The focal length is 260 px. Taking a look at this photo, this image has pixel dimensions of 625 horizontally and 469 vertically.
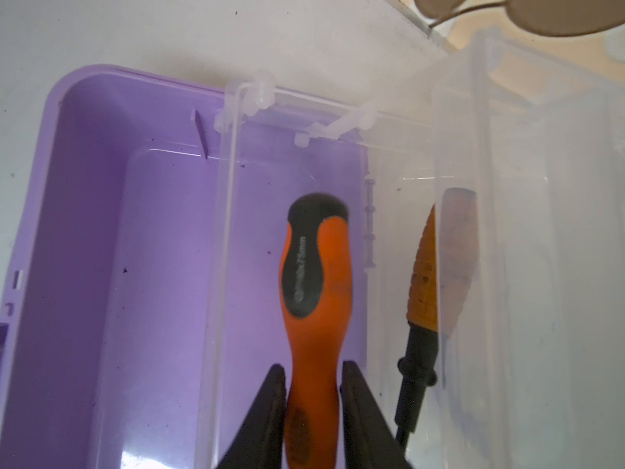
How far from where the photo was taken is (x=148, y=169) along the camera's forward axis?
184mm

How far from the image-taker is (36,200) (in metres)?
0.109

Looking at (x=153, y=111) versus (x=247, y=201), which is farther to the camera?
(x=247, y=201)

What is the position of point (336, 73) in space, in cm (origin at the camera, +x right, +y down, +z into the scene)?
(2.2, -14.0, 24.0)

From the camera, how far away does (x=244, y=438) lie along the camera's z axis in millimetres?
62

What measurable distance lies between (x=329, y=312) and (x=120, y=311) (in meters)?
0.158

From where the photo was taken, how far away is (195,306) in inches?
7.24

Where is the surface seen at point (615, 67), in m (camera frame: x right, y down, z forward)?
(0.307, -0.159, 0.260)

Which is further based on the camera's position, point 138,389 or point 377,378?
point 377,378

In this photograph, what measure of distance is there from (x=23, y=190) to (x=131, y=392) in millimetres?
138

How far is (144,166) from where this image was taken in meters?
0.183

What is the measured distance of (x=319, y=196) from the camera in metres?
0.094

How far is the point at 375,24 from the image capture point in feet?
0.851

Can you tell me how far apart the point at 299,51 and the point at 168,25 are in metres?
0.105

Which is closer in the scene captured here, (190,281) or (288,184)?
(190,281)

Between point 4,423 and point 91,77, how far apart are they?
0.135 metres

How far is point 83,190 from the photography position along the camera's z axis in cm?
13.4

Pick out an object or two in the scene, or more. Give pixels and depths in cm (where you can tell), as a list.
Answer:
- lilac floor (164, 243): 18.3 cm
- clear lid (558, 203)
- orange-and-black screwdriver (315, 264): 8.6 cm
- clear inner tray (229, 243)
- amber handle (426, 276): 12.2 cm
